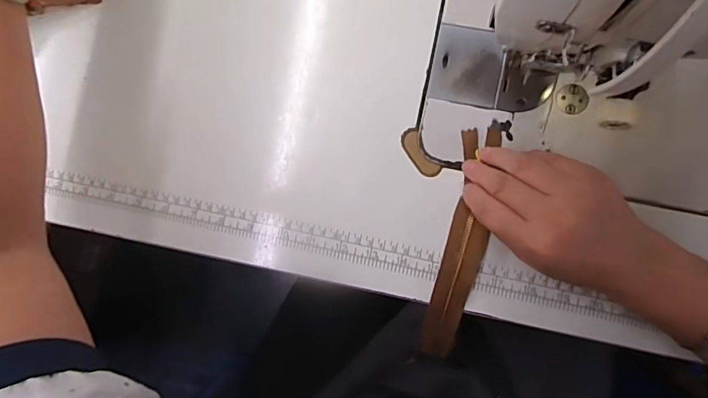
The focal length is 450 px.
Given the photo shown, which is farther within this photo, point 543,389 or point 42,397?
point 543,389

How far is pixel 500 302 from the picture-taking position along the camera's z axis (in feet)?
1.158

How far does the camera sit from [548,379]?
506 millimetres

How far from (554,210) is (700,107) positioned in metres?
0.172

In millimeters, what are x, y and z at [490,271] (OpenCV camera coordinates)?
(108, 58, 356)

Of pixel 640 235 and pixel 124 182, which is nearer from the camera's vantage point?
pixel 640 235

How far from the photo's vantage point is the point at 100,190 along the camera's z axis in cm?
38.8

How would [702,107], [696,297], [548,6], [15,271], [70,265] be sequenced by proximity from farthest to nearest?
[70,265], [702,107], [696,297], [15,271], [548,6]

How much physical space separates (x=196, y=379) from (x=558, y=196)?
83.0 cm

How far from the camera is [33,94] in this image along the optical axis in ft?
0.991

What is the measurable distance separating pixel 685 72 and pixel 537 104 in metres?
0.114

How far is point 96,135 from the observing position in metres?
0.395

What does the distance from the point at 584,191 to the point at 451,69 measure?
150 millimetres

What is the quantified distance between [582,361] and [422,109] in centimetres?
37.0

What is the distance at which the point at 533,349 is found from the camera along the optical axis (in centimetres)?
50.9

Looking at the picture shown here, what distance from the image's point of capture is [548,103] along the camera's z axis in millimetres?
363

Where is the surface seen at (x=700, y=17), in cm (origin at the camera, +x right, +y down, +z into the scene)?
(10.7, -5.6, 13.8)

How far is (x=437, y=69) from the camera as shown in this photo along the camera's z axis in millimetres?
373

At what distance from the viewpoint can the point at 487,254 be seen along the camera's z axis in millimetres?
357

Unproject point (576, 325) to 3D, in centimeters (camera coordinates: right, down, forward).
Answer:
(17.1, 9.8, 34.5)

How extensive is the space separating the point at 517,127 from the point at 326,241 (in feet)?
0.595

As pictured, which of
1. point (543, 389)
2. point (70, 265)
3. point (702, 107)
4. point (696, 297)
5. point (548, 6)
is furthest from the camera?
point (70, 265)
